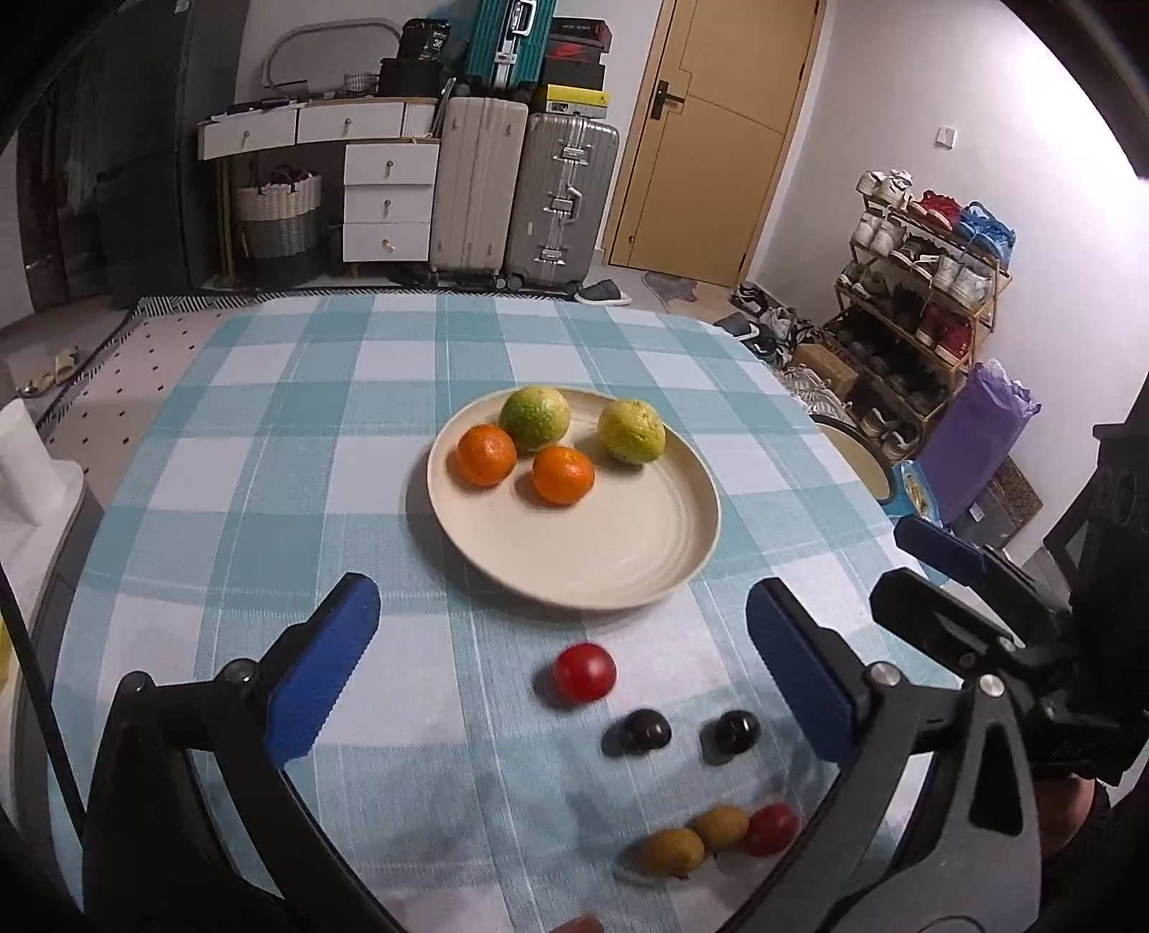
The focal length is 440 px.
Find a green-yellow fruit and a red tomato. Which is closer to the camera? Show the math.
Green-yellow fruit: pixel (632, 429), depth ~ 33.2 cm
Red tomato: pixel (584, 672), depth ~ 21.6 cm
Comparison: 21.6 < 33.2
Closer: red tomato
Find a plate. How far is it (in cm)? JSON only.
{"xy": [644, 530], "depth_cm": 30.8}
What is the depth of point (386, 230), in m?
1.66
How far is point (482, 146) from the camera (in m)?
1.49
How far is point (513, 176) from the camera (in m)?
1.61
